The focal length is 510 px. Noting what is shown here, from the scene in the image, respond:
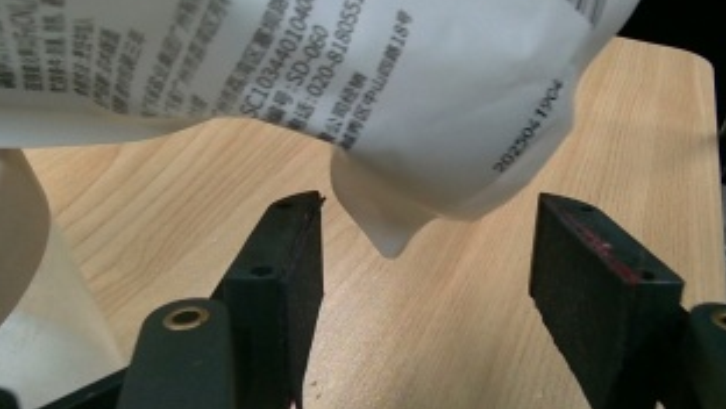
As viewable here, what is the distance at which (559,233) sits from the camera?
0.293 ft

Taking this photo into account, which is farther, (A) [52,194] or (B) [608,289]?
(A) [52,194]

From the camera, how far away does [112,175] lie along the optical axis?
223mm

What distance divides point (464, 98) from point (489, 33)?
0.011 m

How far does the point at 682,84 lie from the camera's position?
30.7 cm

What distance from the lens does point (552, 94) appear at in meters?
0.084

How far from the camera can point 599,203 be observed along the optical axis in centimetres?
21.5

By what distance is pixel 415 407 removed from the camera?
0.469 feet

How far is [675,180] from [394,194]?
7.58 inches

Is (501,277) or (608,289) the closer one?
(608,289)

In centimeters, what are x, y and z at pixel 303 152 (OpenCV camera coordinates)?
(-2.8, -2.5, 24.0)

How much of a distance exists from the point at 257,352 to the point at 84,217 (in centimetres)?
15.9

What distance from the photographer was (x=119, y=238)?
19.3 cm

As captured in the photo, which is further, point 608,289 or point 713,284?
point 713,284

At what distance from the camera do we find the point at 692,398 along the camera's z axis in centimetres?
6.4

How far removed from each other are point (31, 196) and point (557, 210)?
9.0 cm

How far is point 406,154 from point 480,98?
15 mm

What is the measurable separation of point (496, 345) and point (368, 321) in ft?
0.136

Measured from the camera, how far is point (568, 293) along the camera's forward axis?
8.6cm

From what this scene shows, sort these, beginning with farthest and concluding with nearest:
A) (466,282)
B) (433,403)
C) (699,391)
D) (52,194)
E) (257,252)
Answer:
(52,194), (466,282), (433,403), (257,252), (699,391)

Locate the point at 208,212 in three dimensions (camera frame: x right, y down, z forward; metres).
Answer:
(-0.062, 0.003, 0.205)

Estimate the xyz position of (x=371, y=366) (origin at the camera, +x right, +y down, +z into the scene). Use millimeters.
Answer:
(3, 49, 153)

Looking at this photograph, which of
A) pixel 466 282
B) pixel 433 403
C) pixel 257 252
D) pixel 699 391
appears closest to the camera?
pixel 699 391
